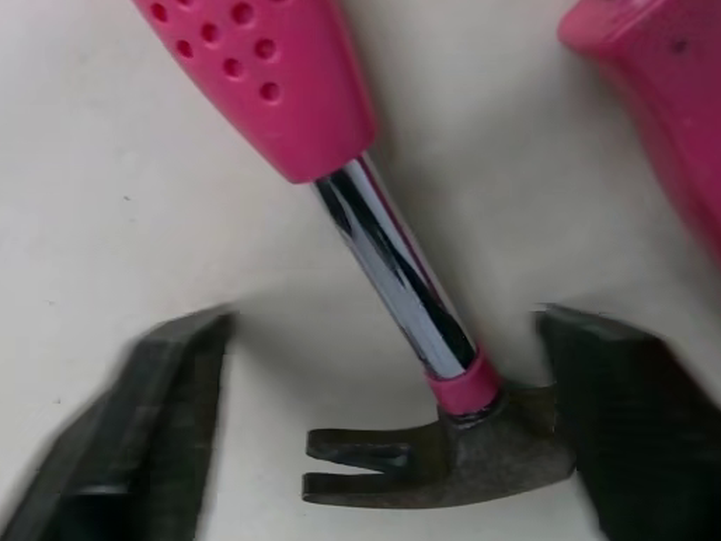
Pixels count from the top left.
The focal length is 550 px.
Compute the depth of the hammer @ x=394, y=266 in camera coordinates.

8.7 centimetres.

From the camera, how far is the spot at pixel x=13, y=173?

8.7 centimetres.

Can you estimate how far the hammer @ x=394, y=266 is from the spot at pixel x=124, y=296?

4.9 centimetres.

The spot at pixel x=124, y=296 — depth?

9.7 centimetres.

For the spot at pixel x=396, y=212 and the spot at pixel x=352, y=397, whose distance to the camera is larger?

The spot at pixel x=352, y=397.

